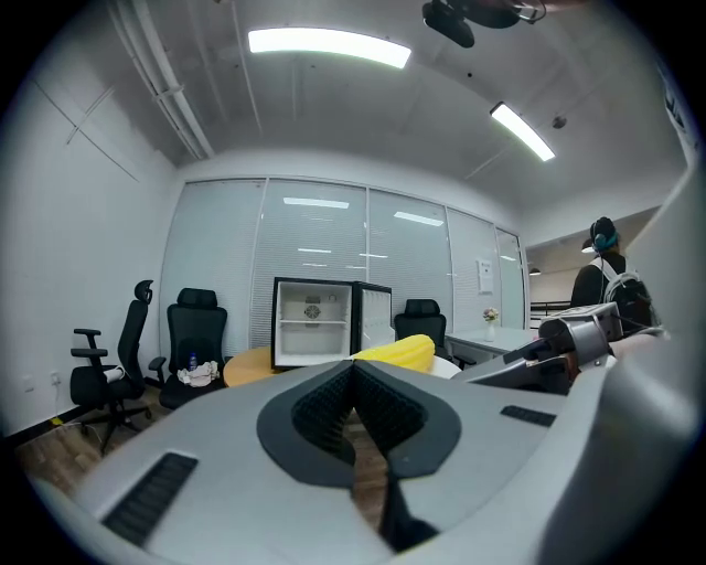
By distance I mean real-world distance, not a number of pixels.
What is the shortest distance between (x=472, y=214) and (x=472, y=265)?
78.7 cm

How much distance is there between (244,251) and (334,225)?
2.873 ft

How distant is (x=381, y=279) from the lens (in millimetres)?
1588

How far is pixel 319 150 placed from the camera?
1.64 metres

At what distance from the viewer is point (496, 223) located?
217.3 centimetres

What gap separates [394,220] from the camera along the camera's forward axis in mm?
1717

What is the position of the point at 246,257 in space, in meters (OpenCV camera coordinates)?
(-0.948, -0.202, 1.333)

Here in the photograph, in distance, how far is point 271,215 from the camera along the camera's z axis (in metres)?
1.44

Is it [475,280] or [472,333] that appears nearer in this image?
[472,333]

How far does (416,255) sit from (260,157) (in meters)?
2.06

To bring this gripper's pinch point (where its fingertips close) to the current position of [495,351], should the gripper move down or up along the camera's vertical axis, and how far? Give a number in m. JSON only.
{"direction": "down", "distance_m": 0.497}

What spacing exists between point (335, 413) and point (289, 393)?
3.8 cm

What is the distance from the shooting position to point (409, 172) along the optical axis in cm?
187.0

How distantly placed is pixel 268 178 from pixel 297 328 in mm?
1545

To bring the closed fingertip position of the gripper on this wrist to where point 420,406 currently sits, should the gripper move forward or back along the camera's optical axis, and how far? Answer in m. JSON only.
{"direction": "back", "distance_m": 0.054}

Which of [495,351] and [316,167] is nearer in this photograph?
[495,351]

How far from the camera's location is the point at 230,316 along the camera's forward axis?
1239mm

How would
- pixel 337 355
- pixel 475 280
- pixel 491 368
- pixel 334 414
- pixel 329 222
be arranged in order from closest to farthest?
pixel 334 414
pixel 491 368
pixel 337 355
pixel 329 222
pixel 475 280

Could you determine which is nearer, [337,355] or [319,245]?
[337,355]

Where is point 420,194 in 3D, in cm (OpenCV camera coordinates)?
(84.7, -106.7, 185.6)

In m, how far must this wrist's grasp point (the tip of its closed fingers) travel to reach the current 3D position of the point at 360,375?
0.02

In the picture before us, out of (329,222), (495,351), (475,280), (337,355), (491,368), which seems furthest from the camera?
(475,280)

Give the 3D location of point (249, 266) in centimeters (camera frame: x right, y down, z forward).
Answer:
(-90.9, -12.1, 133.2)

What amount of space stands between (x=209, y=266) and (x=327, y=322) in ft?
4.23

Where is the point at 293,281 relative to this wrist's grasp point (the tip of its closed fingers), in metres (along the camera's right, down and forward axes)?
(-0.290, -0.045, 0.663)

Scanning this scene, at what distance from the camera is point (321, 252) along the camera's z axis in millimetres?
1496

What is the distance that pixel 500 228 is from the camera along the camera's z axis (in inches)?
85.20
